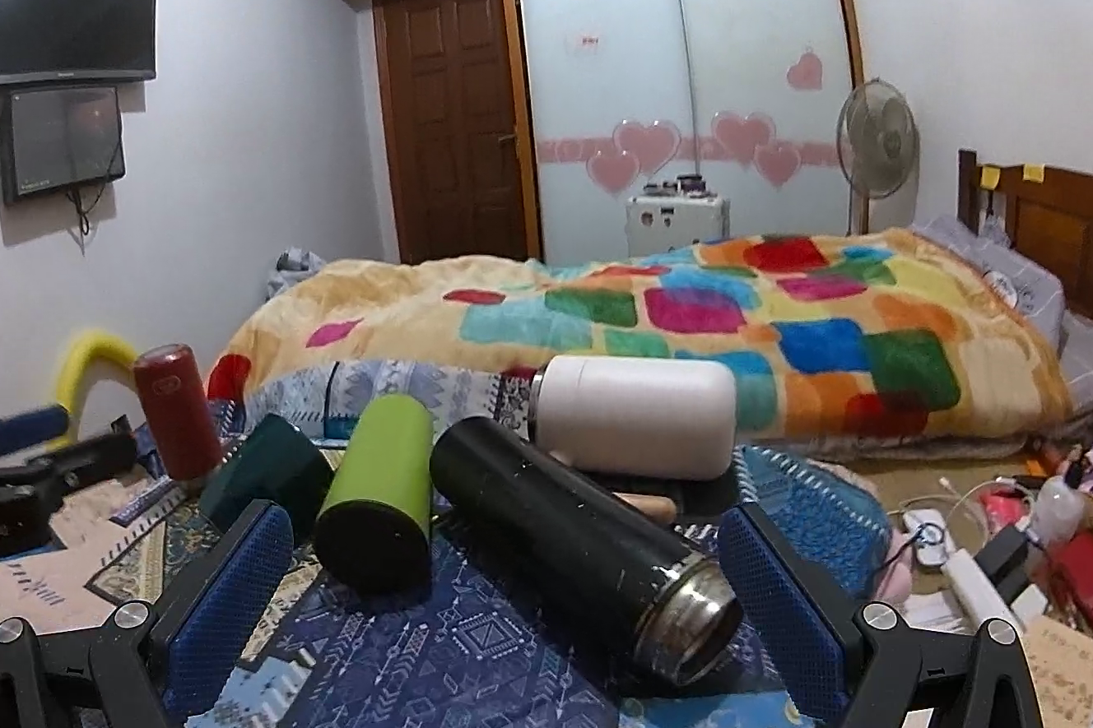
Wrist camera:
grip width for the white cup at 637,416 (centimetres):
7.9
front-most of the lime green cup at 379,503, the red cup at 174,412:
lime green cup
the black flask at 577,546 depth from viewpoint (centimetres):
21.6
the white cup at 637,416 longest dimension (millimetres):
136
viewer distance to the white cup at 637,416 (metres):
0.316
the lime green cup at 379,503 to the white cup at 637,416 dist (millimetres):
167
